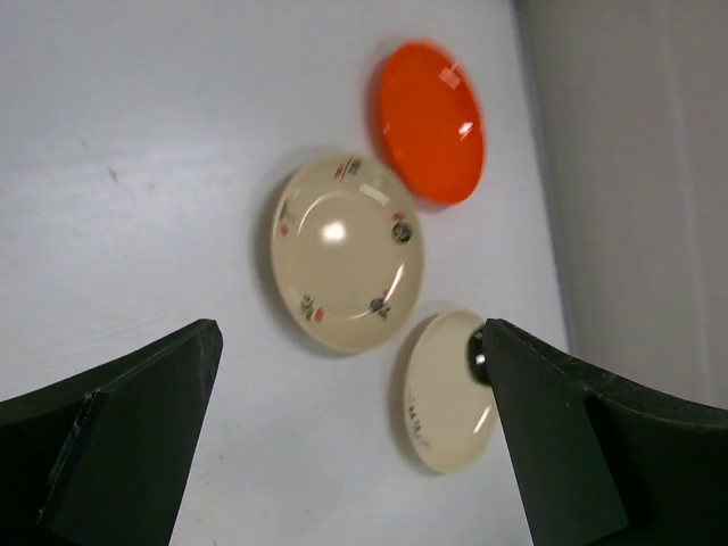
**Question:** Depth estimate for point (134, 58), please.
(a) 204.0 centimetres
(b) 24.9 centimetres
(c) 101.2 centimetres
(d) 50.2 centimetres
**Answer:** b

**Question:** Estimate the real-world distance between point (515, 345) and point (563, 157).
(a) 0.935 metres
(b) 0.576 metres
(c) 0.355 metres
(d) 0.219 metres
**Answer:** b

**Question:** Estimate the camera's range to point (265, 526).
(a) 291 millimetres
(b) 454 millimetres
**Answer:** a

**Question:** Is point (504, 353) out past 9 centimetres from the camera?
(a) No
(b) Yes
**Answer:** b

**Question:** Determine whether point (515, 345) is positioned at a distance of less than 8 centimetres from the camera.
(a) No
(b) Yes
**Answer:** a

